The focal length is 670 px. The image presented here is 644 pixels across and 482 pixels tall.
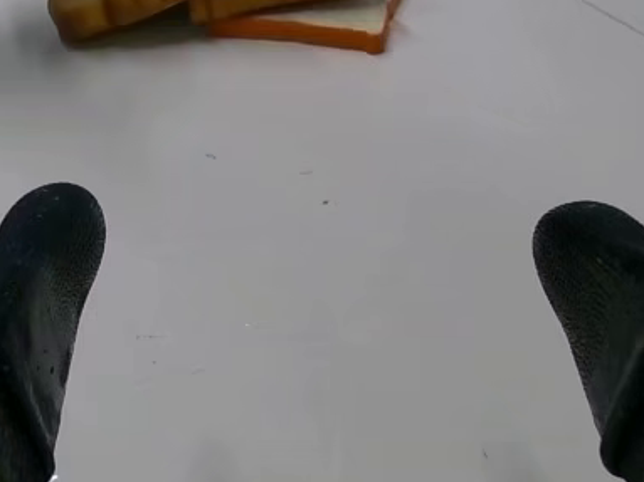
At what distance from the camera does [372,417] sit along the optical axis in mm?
198

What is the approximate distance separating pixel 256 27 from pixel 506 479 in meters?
0.283

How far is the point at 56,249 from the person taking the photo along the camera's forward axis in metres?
0.082

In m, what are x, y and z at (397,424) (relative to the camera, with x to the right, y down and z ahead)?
(0.021, 0.052, 0.196)

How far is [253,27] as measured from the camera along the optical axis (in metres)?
0.379

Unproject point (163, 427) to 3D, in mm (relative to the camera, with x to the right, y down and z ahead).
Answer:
(-46, 55, 194)

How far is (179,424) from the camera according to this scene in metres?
0.194

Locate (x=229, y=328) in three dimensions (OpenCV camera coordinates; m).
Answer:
(-0.031, 0.029, 0.221)

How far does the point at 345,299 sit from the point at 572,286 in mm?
137

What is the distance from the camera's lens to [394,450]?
0.623 feet

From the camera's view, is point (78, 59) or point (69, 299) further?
point (78, 59)

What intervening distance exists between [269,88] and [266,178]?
0.081 metres

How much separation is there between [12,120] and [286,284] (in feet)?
0.599

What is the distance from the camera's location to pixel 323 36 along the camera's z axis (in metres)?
0.373

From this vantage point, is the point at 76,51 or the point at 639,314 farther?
the point at 76,51

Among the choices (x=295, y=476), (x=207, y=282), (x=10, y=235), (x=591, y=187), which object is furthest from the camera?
(x=591, y=187)

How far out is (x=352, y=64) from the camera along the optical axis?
1.185ft

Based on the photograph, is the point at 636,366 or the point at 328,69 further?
the point at 328,69

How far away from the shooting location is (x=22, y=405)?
0.225 ft

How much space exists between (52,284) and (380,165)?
0.220m

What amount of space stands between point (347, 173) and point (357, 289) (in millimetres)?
68

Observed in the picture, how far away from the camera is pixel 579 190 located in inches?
10.96

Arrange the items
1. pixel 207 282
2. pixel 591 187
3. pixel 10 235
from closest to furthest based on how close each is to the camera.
1. pixel 10 235
2. pixel 207 282
3. pixel 591 187
